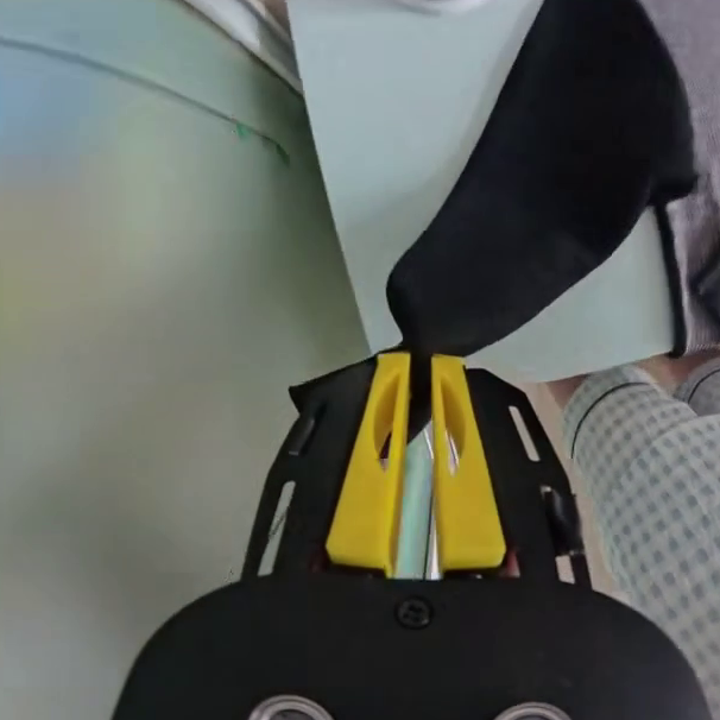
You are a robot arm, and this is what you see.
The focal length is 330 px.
Seen from the camera, the surface at (719, 247) lies at a depth of 19.7 centimeters.
By my estimate, the surface at (707, 254) is 20.7 centimeters from the camera.
The distance separating the surface at (707, 254) and the surface at (612, 132) is roughly 16.8 centimeters.
The estimated depth of the surface at (575, 172) from the camera is 22.7 centimeters.
The camera depth at the surface at (660, 118) is 17.1 centimeters.
The camera depth at the surface at (601, 84) is 18.5 centimeters.
